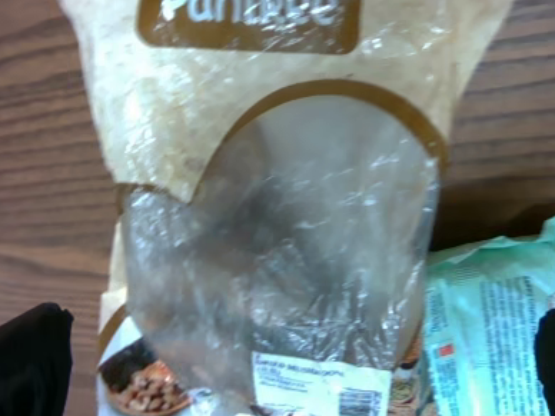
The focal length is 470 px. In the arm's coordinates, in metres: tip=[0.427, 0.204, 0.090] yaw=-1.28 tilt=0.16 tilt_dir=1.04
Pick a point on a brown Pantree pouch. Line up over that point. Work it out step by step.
Brown Pantree pouch: pixel (285, 25)
Going straight down, the gripper lands at: (333, 223)
Error right in the picture ≈ -0.016 m
Error up in the picture ≈ 0.059 m
Picture right, in the arm's axes = (cos(yaw), sin(yaw)) = (cos(-1.28), sin(-1.28)) = (0.287, -0.958)
Picture up, in the arm's axes = (-sin(yaw), cos(yaw)) = (0.958, 0.287)
Move = error right × picture right + error up × picture up = -0.016 × (0.287, -0.958) + 0.059 × (0.958, 0.287) = (0.052, 0.032) m
New position = tip + move = (0.427, 0.204) + (0.052, 0.032) = (0.479, 0.236) m
Length of the move = √(0.052² + 0.032²) = 0.061 m
Lined up to begin with (within 0.02 m)? 0.061 ≥ 0.02, so no
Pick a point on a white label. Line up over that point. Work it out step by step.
White label: pixel (334, 390)
Going straight down, the gripper lands at: (333, 223)
Error right in the picture ≈ 0.001 m
Error up in the picture ≈ -0.065 m
Picture right, in the arm's axes = (cos(yaw), sin(yaw)) = (cos(-1.28), sin(-1.28)) = (0.287, -0.958)
Picture up, in the arm's axes = (-sin(yaw), cos(yaw)) = (0.958, 0.287)
Move = error right × picture right + error up × picture up = 0.001 × (0.287, -0.958) + (-0.065) × (0.958, 0.287) = (-0.062, -0.020) m
New position = tip + move = (0.427, 0.204) + (-0.062, -0.020) = (0.365, 0.184) m
Length of the move = √((-0.062)² + (-0.020)²) = 0.065 m
Lined up to begin with (within 0.02 m)? 0.065 ≥ 0.02, so no
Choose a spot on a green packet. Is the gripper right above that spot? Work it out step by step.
Green packet: pixel (501, 278)
Going straight down, the gripper lands at: (333, 223)
Error right in the picture ≈ 0.057 m
Error up in the picture ≈ -0.025 m
Picture right, in the arm's axes = (cos(yaw), sin(yaw)) = (cos(-1.28), sin(-1.28)) = (0.287, -0.958)
Picture up, in the arm's axes = (-sin(yaw), cos(yaw)) = (0.958, 0.287)
Move = error right × picture right + error up × picture up = 0.057 × (0.287, -0.958) + (-0.025) × (0.958, 0.287) = (-0.008, -0.062) m
New position = tip + move = (0.427, 0.204) + (-0.008, -0.062) = (0.419, 0.142) m
Length of the move = √((-0.008)² + (-0.062)²) = 0.063 m
Lined up (within 0.02 m)? 0.063 ≥ 0.02, so no
